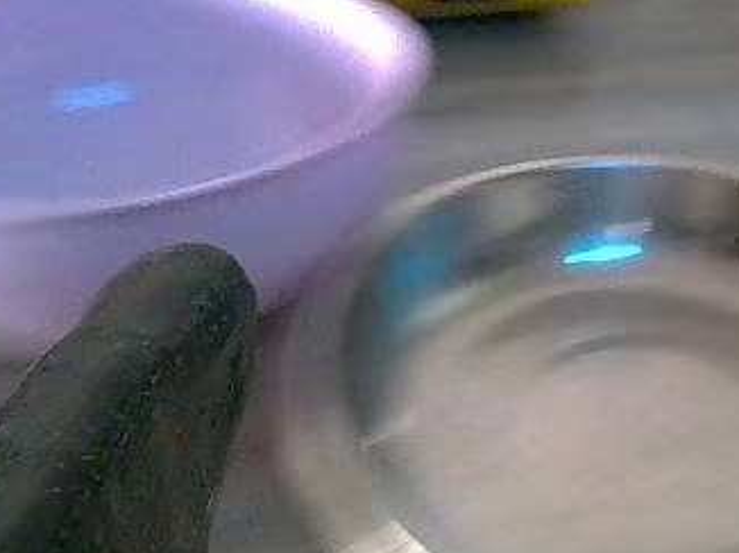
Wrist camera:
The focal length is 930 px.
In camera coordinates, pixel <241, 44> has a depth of 26.6 cm.
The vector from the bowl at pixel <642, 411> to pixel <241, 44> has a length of 15.1 cm.
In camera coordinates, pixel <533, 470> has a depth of 19.2 cm.
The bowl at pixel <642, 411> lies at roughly 20.3 cm from the camera.
